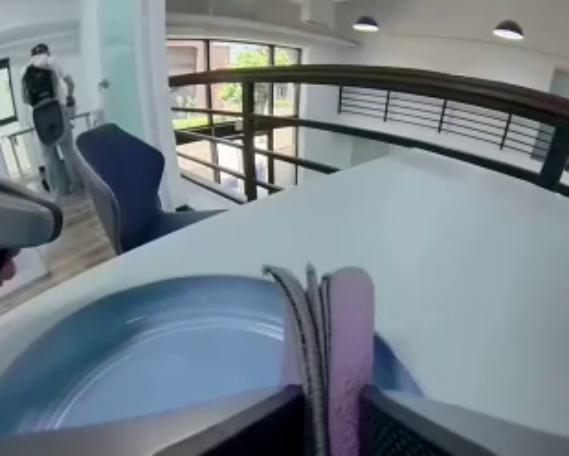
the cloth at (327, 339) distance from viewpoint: 0.109 m
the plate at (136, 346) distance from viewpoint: 0.172 m
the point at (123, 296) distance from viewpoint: 0.182 m
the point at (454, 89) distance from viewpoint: 0.669 m
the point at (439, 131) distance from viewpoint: 5.741 m
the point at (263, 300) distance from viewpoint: 0.194 m
